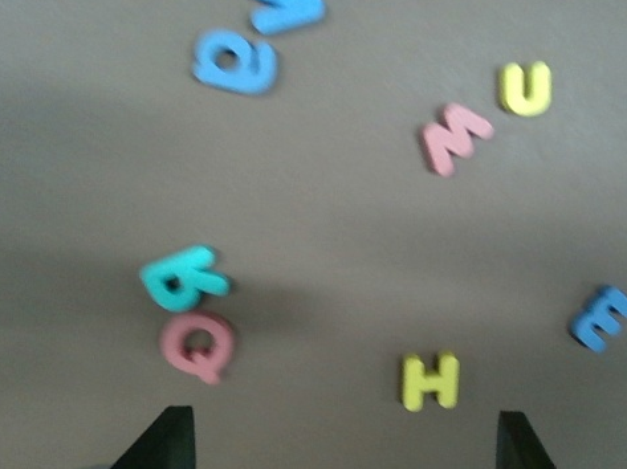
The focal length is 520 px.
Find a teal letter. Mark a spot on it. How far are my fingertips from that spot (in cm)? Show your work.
Where the fingertips would meet: at (347, 435), depth: about 16.4 cm
Teal letter: at (183, 277), depth: about 24.5 cm
Ahead = object depth - fingertip depth = 24.5 - 16.4 = 8.1 cm
Right of the fingertips: about -8.3 cm
Down from the fingertips: about -4.5 cm
Distance = sqrt(ahead^2 + right^2 + down^2) = sqrt(8.1^2 + (-8.3)^2 + (-4.5)^2) = 12.4 cm
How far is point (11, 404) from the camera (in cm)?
25.0
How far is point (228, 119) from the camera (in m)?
0.238
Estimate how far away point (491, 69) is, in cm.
25.7
